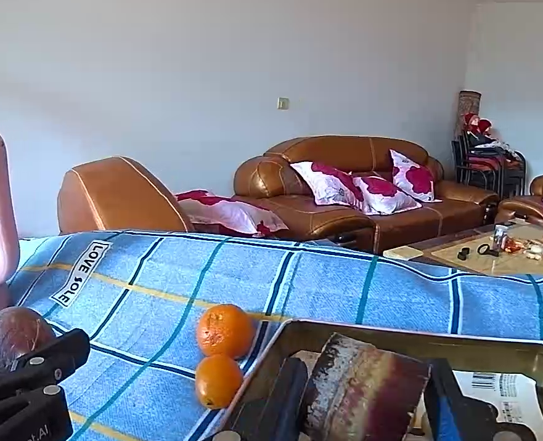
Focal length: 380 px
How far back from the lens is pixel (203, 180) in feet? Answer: Around 8.5 ft
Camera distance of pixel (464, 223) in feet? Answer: Around 8.9 ft
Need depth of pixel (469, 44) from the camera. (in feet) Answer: Around 12.7 ft
